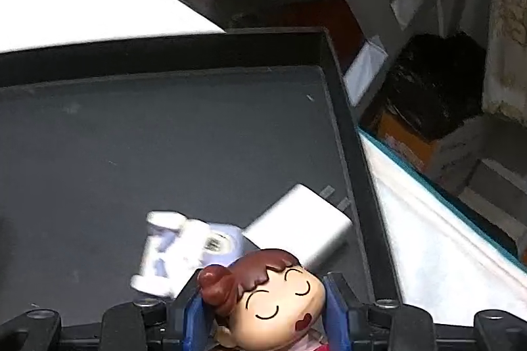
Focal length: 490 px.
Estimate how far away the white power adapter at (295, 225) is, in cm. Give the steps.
Real size ≈ 4.1 cm
Edge pixels: (274, 204), (327, 257)
Apparent size = √((327 - 274)² + (257 - 204)²) = 75 px
Depth = focal length × real size / apparent size = 490 × 4.1 / 75 = 26.8 cm
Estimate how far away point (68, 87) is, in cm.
35.6
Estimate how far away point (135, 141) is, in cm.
32.0
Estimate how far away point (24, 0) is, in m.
0.483
